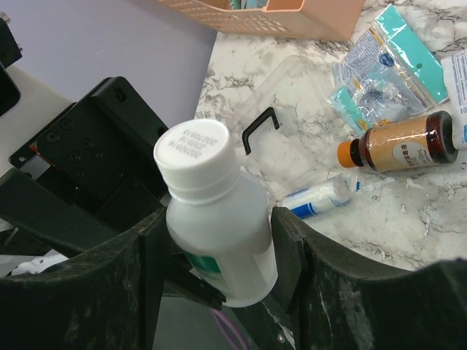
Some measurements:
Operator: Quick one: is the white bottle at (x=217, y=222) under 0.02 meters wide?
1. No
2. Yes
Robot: 1.
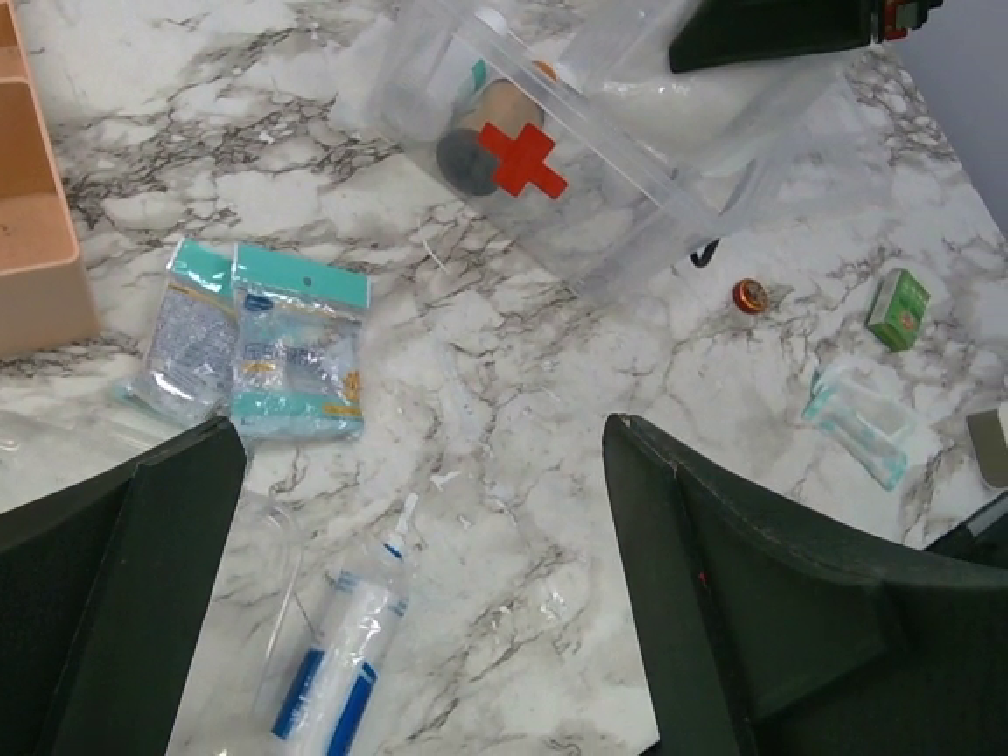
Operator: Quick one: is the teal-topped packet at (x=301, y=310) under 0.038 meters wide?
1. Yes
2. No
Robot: 2.
